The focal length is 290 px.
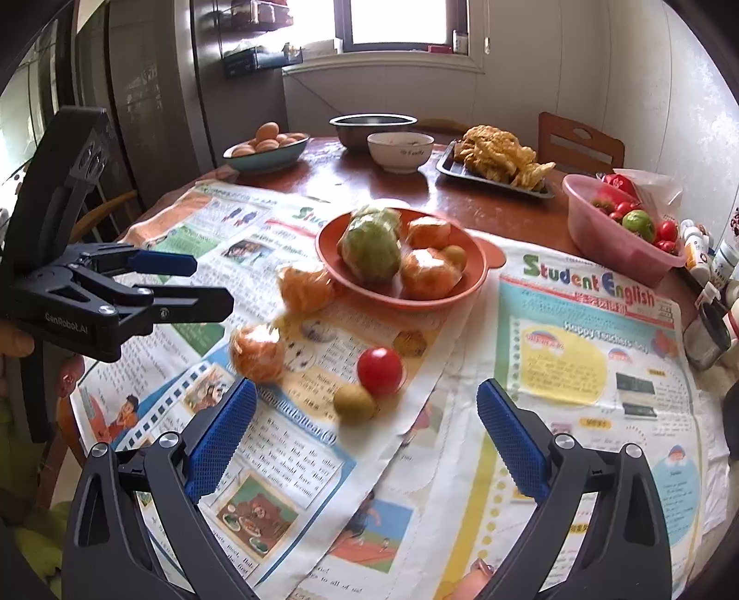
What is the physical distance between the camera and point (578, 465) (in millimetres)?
53

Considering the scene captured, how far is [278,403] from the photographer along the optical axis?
167mm

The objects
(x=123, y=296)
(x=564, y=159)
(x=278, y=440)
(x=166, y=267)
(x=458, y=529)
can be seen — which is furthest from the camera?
(x=564, y=159)

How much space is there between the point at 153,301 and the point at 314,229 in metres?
0.228

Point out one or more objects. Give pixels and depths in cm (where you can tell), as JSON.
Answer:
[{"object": "orange plate", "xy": [467, 286]}, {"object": "red tomato", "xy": [379, 370], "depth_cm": 16.0}, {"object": "small yellow-green fruit", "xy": [353, 403], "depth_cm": 14.9}]

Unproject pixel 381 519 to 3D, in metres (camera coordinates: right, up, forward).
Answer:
(0.008, -0.113, 0.118)

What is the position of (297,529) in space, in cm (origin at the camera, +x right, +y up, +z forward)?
(-3.6, -11.9, 11.2)

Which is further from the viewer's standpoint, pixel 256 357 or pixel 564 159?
pixel 564 159

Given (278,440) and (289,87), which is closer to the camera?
(278,440)

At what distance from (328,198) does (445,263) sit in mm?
236

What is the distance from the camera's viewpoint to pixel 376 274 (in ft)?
0.714

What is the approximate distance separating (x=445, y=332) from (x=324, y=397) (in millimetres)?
99

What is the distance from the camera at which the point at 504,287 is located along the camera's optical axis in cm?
23.6

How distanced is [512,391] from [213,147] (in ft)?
3.448

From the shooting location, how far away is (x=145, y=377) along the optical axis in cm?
17.5

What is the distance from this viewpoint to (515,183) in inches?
14.93

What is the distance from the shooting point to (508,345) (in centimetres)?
19.3

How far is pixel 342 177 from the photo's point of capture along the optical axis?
1.439 feet
